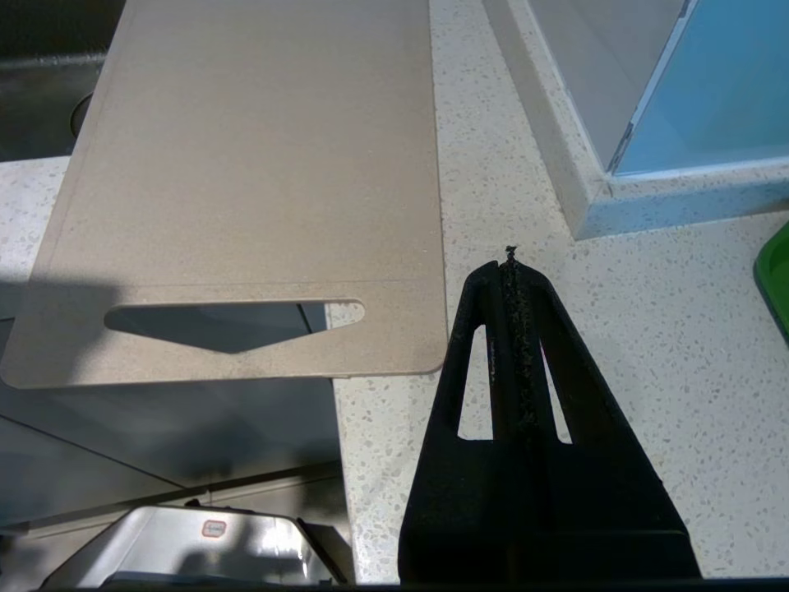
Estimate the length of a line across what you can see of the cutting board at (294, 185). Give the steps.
Physical size ~ 26.0 cm
Edge pixels: (57, 195), (438, 180)
Size in the image = sqrt((438 - 57)**2 + (195 - 180)**2) = 381 px
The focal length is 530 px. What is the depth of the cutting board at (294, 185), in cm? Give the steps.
Distance from the camera = focal length * physical size / size in the image = 530 * 26.0 / 381 = 36.2 cm
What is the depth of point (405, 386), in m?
0.31
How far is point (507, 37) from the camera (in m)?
0.43
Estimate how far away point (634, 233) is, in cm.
37.1
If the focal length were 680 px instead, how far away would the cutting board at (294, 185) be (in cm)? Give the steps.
Distance from the camera = focal length * physical size / size in the image = 680 * 26.0 / 381 = 46.4 cm
